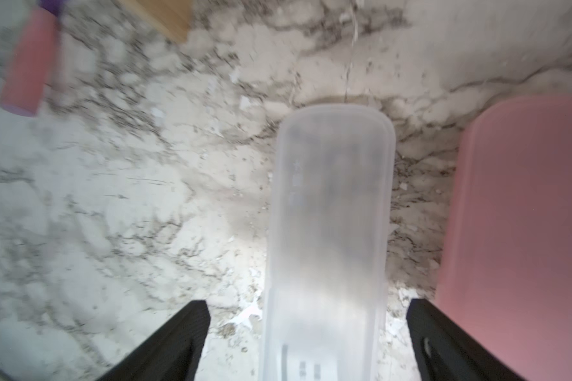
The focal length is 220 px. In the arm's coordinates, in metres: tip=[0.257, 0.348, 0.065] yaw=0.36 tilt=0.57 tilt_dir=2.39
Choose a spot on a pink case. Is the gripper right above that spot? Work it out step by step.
Pink case: at (524, 282)
Spot straight below the gripper: (325, 273)
Error right in the image ≈ 0.111 m
Error up in the image ≈ 0.005 m (measured parallel to the ground, though from here the point appears below the landing spot)
Image right, in the arm's axes = (cos(yaw), sin(yaw)) = (cos(0.36), sin(0.36)) = (0.936, 0.352)
Image up, in the arm's axes = (-sin(yaw), cos(yaw)) = (-0.352, 0.936)
Move = error right × image right + error up × image up = 0.111 × (0.936, 0.352) + 0.005 × (-0.352, 0.936) = (0.102, 0.044) m
Goal = tip + move = (0.257, 0.348) + (0.102, 0.044) = (0.359, 0.392) m
Length of the move = √(0.102² + 0.044²) = 0.111 m
Lined up (within 0.02 m)? 0.111 ≥ 0.02, so no
